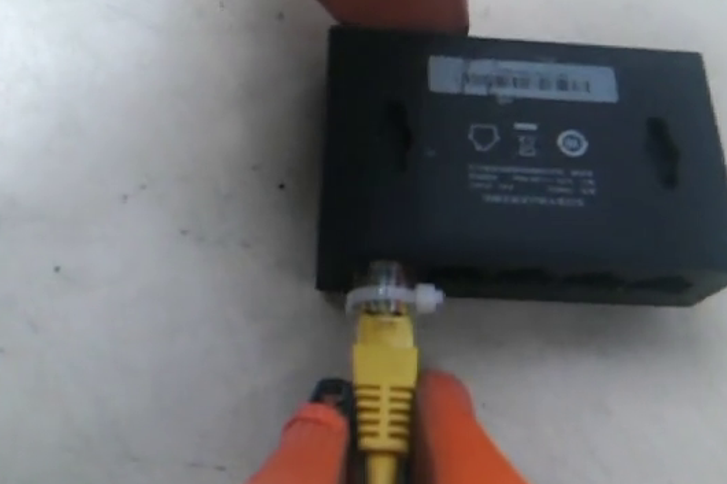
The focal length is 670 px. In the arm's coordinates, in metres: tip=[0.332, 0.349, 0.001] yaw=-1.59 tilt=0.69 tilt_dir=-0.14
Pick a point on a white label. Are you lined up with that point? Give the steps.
White label: at (547, 81)
Spot straight below the gripper: (385, 424)
Error right in the picture ~ 0.031 m
Error up in the picture ~ 0.067 m
Picture right, in the arm's axes = (cos(yaw), sin(yaw)) = (cos(-1.59), sin(-1.59)) = (-0.019, -1.000)
Picture up, in the arm's axes = (-sin(yaw), cos(yaw)) = (1.000, -0.019)
Move = error right * picture right + error up * picture up = 0.031 * (-0.019, -1.000) + 0.067 * (1.000, -0.019) = (0.066, -0.032) m
Goal = tip + move = (0.332, 0.349) + (0.066, -0.032) = (0.398, 0.317) m
Length of the move = sqrt(0.066**2 + (-0.032)**2) = 0.073 m
Lined up (within 0.02 m)? 0.073 >= 0.02, so no
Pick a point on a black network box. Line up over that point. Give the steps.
Black network box: at (517, 170)
Spot straight below the gripper: (385, 424)
Error right in the picture ~ 0.023 m
Error up in the picture ~ 0.045 m
Picture right, in the arm's axes = (cos(yaw), sin(yaw)) = (cos(-1.59), sin(-1.59)) = (-0.019, -1.000)
Picture up, in the arm's axes = (-sin(yaw), cos(yaw)) = (1.000, -0.019)
Move = error right * picture right + error up * picture up = 0.023 * (-0.019, -1.000) + 0.045 * (1.000, -0.019) = (0.045, -0.024) m
Goal = tip + move = (0.332, 0.349) + (0.045, -0.024) = (0.377, 0.325) m
Length of the move = sqrt(0.045**2 + (-0.024)**2) = 0.051 m
Lined up before the move (within 0.02 m)? 0.051 >= 0.02, so no
